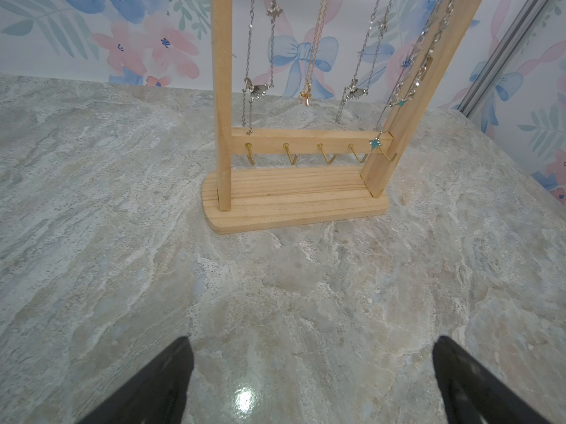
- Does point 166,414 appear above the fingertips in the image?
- no
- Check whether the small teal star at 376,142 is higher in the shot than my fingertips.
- yes
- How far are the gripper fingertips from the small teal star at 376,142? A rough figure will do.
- 26 centimetres
